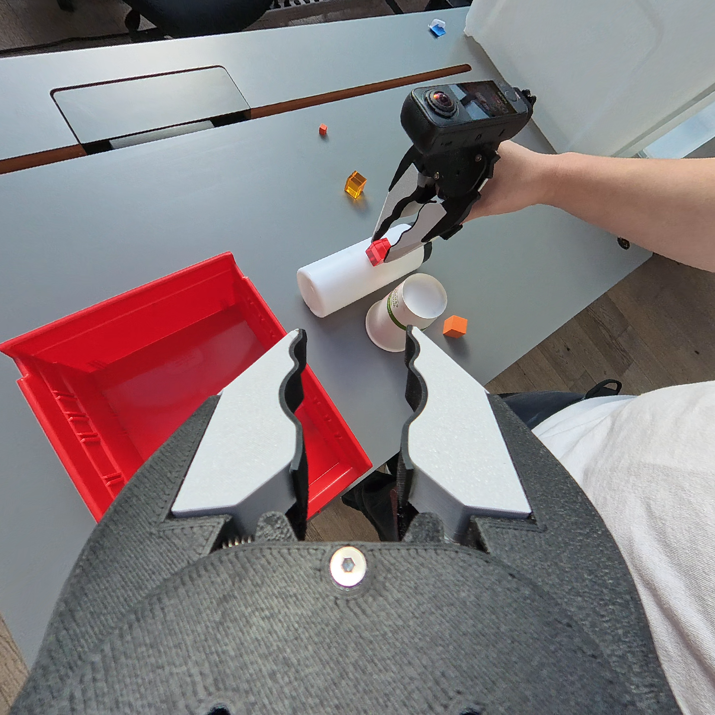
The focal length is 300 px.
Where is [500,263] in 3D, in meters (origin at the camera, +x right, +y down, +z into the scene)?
(0.270, -0.177, 0.566)

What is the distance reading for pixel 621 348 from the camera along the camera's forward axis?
166.9 centimetres

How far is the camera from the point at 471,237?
563mm

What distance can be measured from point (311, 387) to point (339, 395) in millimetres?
96

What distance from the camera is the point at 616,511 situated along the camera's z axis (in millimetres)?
207

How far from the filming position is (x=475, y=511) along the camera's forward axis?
62 millimetres

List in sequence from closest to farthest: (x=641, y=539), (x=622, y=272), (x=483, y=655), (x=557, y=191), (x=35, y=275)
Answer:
(x=483, y=655), (x=641, y=539), (x=557, y=191), (x=35, y=275), (x=622, y=272)

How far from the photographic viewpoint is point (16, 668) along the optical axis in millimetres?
786

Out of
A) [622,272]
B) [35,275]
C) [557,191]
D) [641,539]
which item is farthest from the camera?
[622,272]

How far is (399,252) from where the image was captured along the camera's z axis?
1.199 feet

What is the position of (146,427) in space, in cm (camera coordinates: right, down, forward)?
(-24.9, 8.3, 35.4)

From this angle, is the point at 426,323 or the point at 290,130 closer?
the point at 426,323

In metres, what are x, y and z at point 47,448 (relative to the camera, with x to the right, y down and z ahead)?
(-0.337, 0.099, 0.326)

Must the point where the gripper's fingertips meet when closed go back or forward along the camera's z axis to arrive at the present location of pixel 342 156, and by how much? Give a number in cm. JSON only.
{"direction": "forward", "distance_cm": 37.9}

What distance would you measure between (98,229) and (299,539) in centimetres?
46.4

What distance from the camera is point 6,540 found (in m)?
0.300

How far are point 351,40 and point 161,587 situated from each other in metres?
0.880

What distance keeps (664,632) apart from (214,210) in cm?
60.3

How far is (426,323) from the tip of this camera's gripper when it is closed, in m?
0.247

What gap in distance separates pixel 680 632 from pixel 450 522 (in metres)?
0.219

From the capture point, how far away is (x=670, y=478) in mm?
195

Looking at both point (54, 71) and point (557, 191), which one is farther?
point (54, 71)

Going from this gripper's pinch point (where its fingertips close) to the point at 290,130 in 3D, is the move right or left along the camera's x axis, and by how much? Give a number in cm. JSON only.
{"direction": "left", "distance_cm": 11.4}

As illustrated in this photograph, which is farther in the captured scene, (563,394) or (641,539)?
(563,394)

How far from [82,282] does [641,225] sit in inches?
24.91

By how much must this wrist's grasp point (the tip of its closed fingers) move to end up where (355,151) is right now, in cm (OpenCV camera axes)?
(-0.4, -35.9, 38.9)

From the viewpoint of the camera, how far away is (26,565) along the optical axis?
299 millimetres
